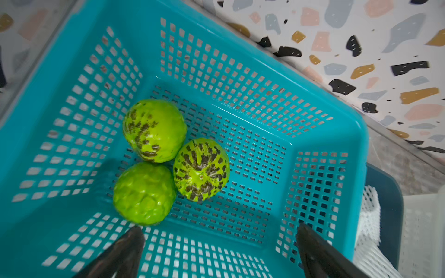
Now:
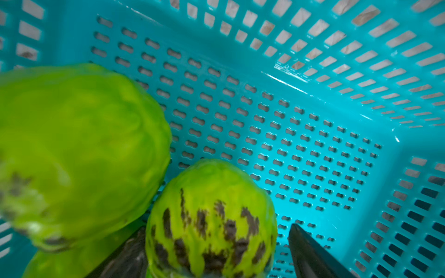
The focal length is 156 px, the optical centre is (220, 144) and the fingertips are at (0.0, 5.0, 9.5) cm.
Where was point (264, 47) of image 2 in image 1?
[223, 100]
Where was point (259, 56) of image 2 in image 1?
[221, 103]
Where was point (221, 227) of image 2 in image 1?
[207, 149]
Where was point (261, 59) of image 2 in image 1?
[221, 104]
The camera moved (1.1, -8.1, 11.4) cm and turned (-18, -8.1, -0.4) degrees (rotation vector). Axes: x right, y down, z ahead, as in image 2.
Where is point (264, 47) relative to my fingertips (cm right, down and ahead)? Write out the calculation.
In image 1: (223, 100)
Lens distortion: small
With the camera's turn undone = (223, 100) rotated by (18, 8.1, 0.4) degrees = (248, 39)
Shift in x = 248 - 264 = -16 px
Pixels from centre = 248 - 220 = 28 px
Depth = (focal length * move right - pixels from centre * move ahead) / shift = (156 * 1.1 - 28 * 11.4) / (-16) = (171.6 - 319.2) / (-16) = -147.6 / (-16) = 9.2 cm
Right of the camera ≈ 2.6 cm
Down from the camera ≈ -5.4 cm
Offset = (right, down, depth) - fingertips = (2.6, -5.4, 9.2) - (0.0, 5.0, 9.5) = (2.6, -10.4, -0.3) cm
Between the fingers? no
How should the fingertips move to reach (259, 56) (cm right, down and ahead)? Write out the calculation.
In image 1: (221, 103)
Lens distortion: small, but non-square pixels can throw off triangulation
Depth ≈ 10.4 cm
Right of the camera ≈ 2.6 cm
Down from the camera ≈ -5.5 cm
Offset = (right, down, depth) - fingertips = (2.6, -5.5, 10.4) - (0.0, 5.0, 9.5) = (2.6, -10.5, 0.9) cm
Between the fingers? no
